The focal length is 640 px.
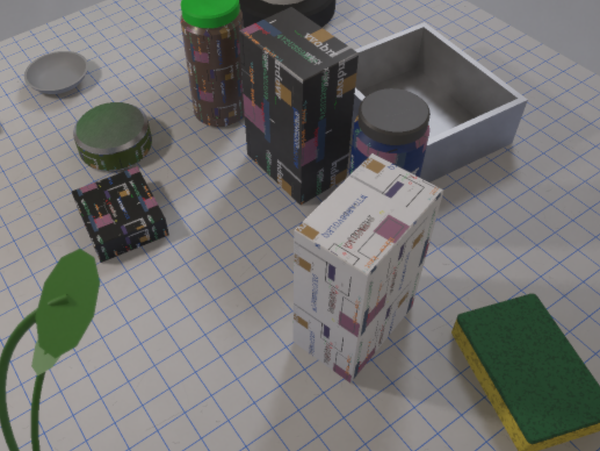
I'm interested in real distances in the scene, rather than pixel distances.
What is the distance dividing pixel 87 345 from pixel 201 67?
31.1 cm

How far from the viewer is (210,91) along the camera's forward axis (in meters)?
0.70

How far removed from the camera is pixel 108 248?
0.61 m

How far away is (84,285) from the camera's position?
23.1 cm

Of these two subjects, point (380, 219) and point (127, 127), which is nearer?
point (380, 219)

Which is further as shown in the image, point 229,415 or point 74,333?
point 229,415

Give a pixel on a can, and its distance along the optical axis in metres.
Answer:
(113,136), 0.689 metres

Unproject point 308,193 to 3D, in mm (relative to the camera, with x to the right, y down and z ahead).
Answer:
(8, -33, 669)

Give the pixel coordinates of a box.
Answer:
(297, 102)

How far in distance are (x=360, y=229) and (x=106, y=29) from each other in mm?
595

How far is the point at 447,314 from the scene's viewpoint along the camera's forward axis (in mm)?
597

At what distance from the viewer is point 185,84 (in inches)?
31.51

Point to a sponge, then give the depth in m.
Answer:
[532, 373], 0.530 m

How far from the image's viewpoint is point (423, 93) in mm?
785

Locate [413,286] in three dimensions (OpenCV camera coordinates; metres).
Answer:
(0.096, 0.052, 0.561)

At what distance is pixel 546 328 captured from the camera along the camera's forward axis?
21.91 inches

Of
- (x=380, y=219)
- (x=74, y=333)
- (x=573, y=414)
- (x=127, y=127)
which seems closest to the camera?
(x=74, y=333)

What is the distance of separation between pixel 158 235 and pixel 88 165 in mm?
137

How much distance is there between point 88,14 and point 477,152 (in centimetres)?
57.6

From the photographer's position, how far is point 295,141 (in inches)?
24.13
